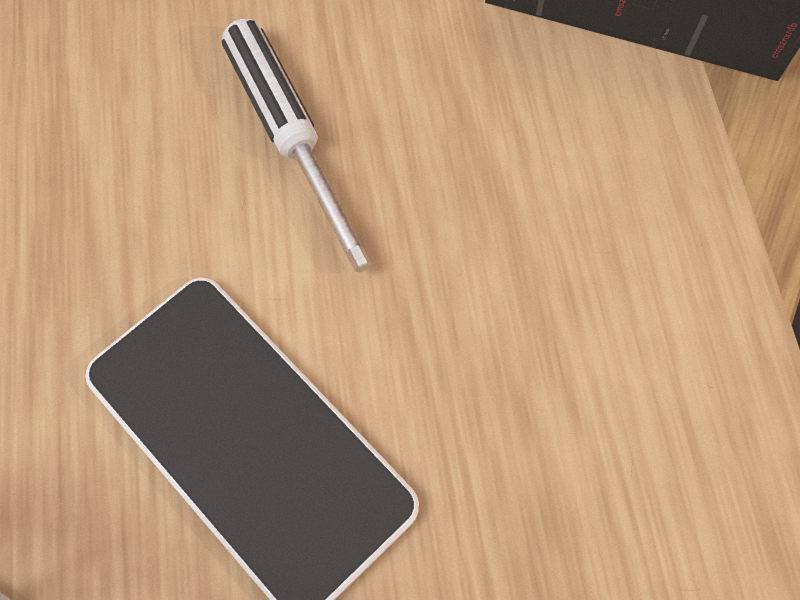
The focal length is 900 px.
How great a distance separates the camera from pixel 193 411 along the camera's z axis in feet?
1.27

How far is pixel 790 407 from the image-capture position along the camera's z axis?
15.58 inches

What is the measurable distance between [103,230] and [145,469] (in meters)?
0.12

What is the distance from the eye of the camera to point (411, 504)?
0.37 metres

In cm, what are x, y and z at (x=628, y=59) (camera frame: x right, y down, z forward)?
(11.8, -12.4, 46.5)

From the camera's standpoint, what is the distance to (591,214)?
0.43 metres

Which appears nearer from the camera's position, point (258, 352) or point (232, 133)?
point (258, 352)

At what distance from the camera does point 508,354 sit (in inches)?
15.97

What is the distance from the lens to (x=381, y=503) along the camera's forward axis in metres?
0.37

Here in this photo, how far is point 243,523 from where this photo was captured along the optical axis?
1.215 ft

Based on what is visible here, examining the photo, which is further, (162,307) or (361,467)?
(162,307)

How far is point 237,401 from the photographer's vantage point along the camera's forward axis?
1.278 ft

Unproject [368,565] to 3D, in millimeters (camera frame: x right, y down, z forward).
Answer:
(-13, 108, 366)

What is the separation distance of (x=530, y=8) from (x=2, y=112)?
0.28 m

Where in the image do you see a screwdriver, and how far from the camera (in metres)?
[287,122], 0.427 metres

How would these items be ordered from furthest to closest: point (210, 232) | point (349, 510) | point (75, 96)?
point (75, 96)
point (210, 232)
point (349, 510)

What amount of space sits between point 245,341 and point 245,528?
0.08m

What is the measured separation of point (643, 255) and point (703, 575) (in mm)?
145
